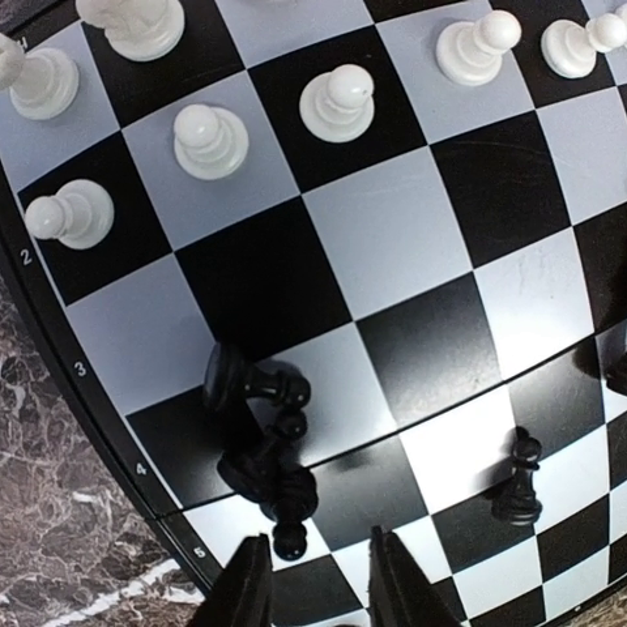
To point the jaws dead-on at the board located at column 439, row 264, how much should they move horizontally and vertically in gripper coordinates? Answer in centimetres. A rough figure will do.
To center the board located at column 439, row 264 on the tool axis, the gripper moves 3 centimetres right and 6 centimetres up.
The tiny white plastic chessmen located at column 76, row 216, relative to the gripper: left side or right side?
Left!
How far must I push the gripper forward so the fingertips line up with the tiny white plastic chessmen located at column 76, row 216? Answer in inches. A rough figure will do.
Something like 1 inch.
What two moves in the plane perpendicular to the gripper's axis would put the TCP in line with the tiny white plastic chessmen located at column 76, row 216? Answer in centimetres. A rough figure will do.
Move the gripper 5 centimetres left and 7 centimetres up.
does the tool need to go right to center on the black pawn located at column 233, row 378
No.
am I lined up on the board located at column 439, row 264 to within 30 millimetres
No.
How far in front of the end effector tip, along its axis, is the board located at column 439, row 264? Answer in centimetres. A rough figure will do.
Around 4 centimetres forward.
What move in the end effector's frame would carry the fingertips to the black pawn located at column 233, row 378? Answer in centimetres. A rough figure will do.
The TCP reaches the black pawn located at column 233, row 378 after a tool-frame translation of 2 centimetres left, 4 centimetres up and 2 centimetres forward.
